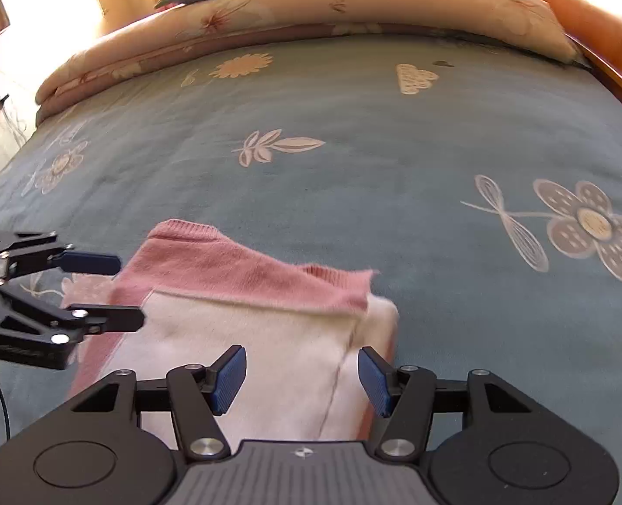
Pixel (141, 85) lies at roughly 780 millimeters from the camera.
Relative to the camera, pixel (526, 310) sits at a depth of 237 millimeters.
The camera is separated from the rolled floral quilt at (271, 10) by 653 millimeters.
In camera coordinates, pixel (482, 378) has a depth of 83 millimeters.
Measured from the camera, pixel (64, 152) is 632 millimeters away.
From the camera's viewpoint, the closer of pixel (469, 201) and pixel (409, 135) is pixel (469, 201).
Pixel (286, 40) lies at roughly 739 millimeters from the camera.
